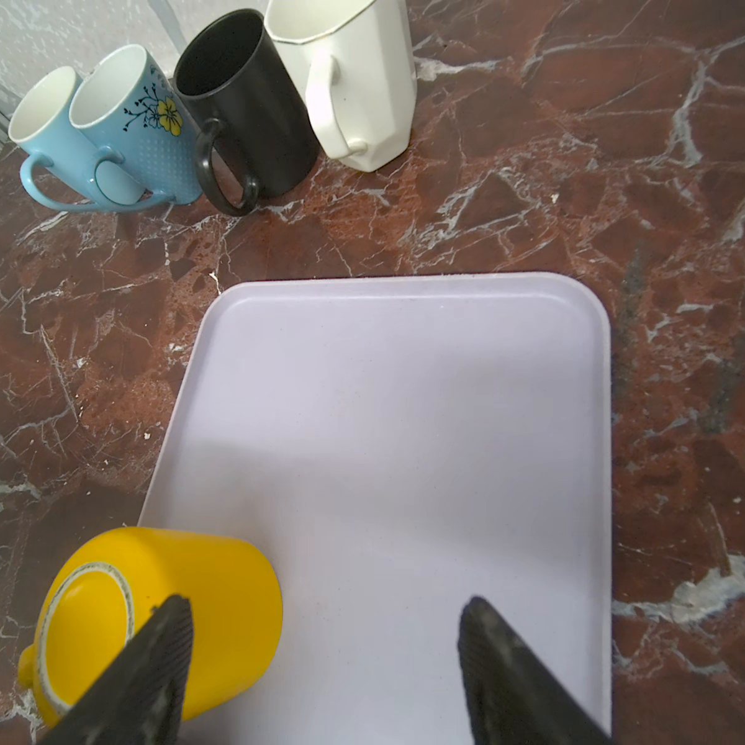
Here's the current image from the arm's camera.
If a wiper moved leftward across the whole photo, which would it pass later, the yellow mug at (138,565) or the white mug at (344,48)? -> the yellow mug
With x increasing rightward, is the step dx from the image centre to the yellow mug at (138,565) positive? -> no
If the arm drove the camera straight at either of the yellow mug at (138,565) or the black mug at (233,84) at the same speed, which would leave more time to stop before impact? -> the black mug
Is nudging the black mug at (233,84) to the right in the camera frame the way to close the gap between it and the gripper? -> yes
